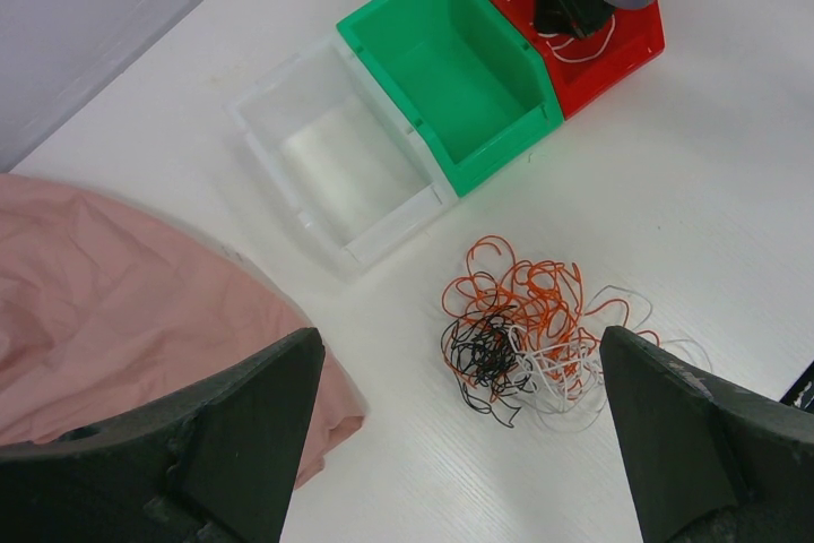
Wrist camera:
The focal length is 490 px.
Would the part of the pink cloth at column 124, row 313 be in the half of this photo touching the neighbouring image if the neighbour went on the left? Yes
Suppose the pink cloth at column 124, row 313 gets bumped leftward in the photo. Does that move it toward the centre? No
